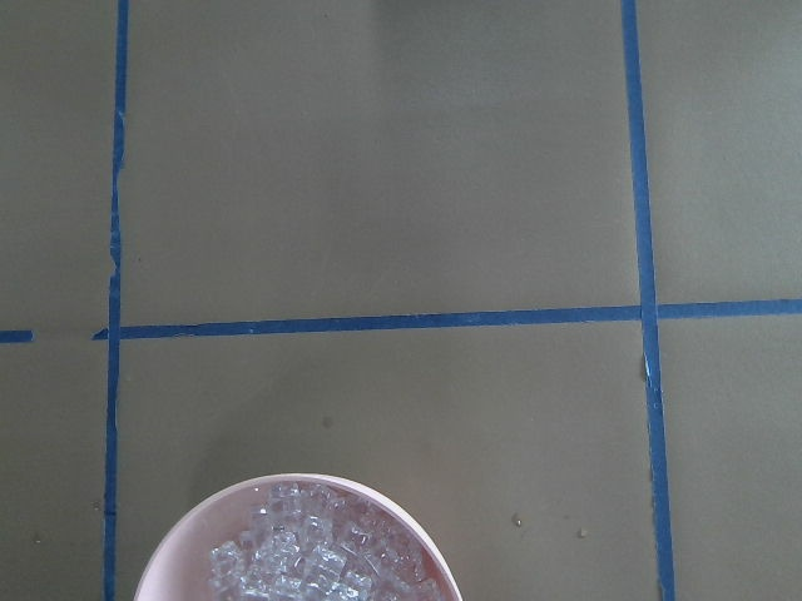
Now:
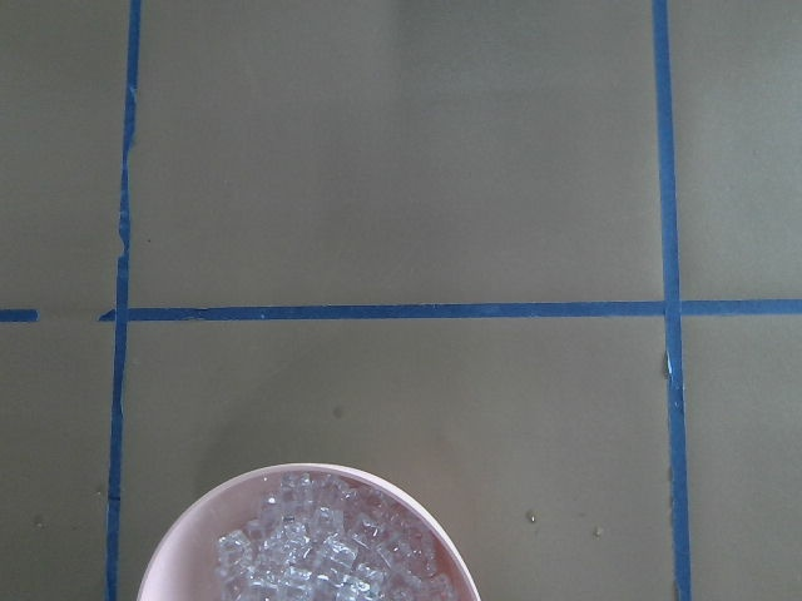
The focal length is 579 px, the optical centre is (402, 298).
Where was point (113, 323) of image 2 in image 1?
[106, 342]
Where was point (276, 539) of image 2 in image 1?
[267, 548]
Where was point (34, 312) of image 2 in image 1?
[29, 333]
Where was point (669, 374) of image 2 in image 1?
[647, 377]
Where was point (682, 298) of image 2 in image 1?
[658, 302]
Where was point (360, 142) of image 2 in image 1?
[341, 158]
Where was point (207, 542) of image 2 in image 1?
[200, 553]
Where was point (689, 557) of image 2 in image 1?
[673, 556]
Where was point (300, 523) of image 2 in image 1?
[290, 533]
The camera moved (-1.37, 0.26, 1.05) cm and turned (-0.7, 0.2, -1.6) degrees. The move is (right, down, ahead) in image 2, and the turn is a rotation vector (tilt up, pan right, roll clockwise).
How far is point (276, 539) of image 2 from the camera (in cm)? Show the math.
Match in image 1: (267, 548)
Lens distortion: small
With the camera's turn undone = (267, 548) rotated by (0.7, -0.2, 1.6) degrees = (259, 536)
Parallax in x = 259 − 276 = -17 px
Pixels from centre = 259 − 402 = -143 px
Depth = (focal length × move right − pixels from centre × move ahead) / parallax = (579 × (-1.37) − (-143) × 1.05) / (-17) = (-793.23 − (-150.15)) / (-17) = -643.08 / (-17) = 37.8 cm
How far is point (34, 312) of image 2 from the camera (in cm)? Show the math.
Match in image 1: (29, 333)
Lens distortion: small
With the camera's turn undone = (29, 333) rotated by (0.7, -0.2, 1.6) degrees = (26, 316)
Parallax in x = 26 − 34 = -8 px, too small to triangulate
Estimated depth ≈ 46.1 cm
